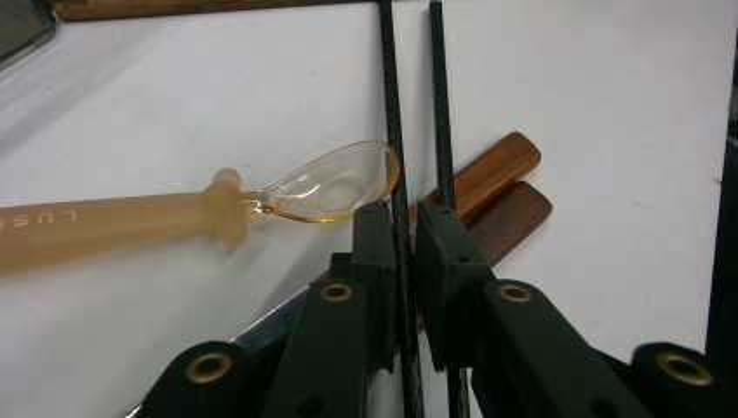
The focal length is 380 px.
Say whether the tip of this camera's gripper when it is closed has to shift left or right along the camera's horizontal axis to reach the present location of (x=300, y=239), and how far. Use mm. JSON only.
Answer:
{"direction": "left", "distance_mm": 32}

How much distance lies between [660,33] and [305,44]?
19.5 centimetres

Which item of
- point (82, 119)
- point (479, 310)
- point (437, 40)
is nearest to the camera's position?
point (479, 310)

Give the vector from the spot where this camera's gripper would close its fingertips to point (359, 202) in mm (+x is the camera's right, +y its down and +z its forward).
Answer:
(-13, -10, 19)

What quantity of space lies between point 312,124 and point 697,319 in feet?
0.511

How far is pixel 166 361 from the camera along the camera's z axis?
0.104 meters

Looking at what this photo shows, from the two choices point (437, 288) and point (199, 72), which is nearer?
point (437, 288)

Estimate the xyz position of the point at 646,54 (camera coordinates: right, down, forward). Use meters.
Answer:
(0.146, -0.081, 0.197)

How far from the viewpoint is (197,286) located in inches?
4.49

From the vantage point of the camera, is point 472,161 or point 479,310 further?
point 472,161

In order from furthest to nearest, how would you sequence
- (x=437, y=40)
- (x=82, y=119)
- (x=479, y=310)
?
(x=437, y=40) → (x=82, y=119) → (x=479, y=310)

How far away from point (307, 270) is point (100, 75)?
11.3cm

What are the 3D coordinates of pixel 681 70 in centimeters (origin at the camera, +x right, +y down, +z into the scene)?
(16.2, -7.2, 19.4)

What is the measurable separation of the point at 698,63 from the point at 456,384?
0.222m

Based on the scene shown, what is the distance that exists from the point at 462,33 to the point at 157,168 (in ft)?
0.490

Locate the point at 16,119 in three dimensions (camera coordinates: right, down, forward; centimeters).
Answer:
(-12.3, -3.2, 13.1)

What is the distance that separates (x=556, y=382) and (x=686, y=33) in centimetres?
25.4

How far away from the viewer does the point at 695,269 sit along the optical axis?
0.141 metres

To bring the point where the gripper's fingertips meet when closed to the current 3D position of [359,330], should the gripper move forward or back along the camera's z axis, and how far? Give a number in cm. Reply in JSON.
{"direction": "back", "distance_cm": 5.6}

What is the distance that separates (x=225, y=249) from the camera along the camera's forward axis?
0.395 ft

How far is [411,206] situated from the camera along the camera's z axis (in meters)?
0.127

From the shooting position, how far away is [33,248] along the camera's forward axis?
0.326 ft

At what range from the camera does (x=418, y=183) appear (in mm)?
138

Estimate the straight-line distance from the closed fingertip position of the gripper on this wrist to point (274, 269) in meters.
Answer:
0.042

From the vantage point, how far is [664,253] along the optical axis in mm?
142

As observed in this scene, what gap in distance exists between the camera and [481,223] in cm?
12.7

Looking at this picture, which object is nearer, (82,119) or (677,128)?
(82,119)
